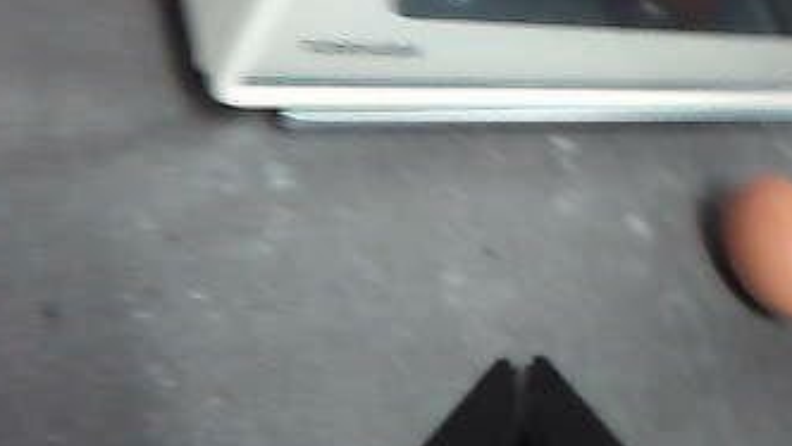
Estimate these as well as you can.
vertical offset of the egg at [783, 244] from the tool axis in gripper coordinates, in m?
It's 0.119m down in the gripper's frame.
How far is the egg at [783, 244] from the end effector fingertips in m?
0.315m from the fingertips.
